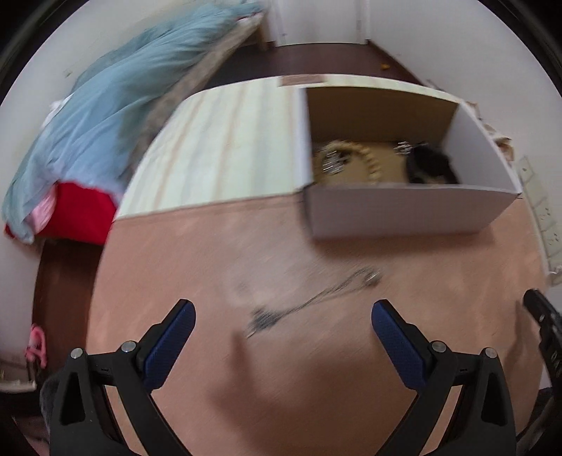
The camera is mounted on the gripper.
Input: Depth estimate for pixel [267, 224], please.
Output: 18.7 cm
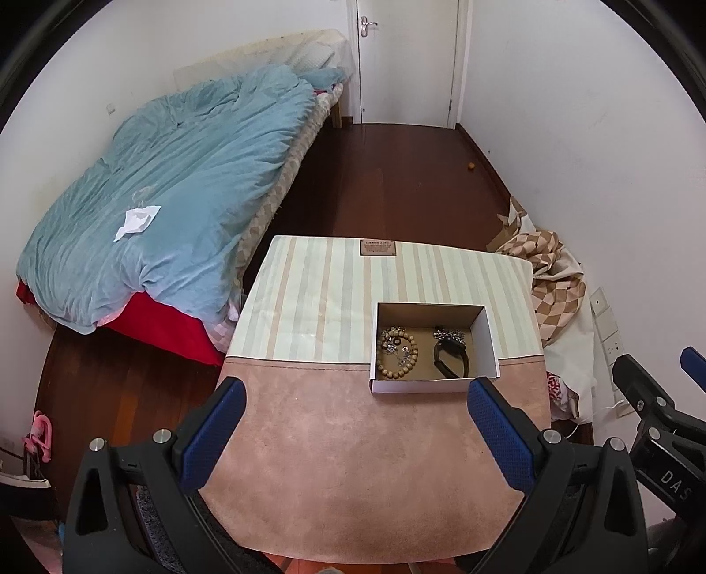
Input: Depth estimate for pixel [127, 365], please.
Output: 86.0 cm
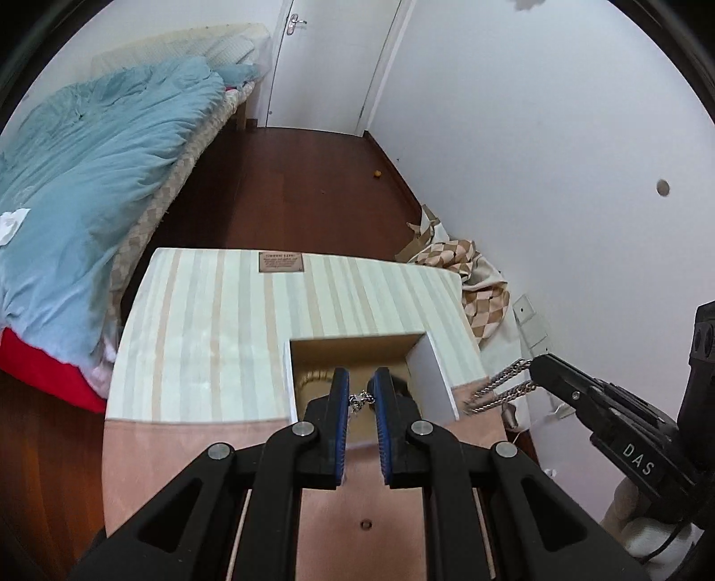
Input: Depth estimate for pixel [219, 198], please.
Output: 118.4 cm
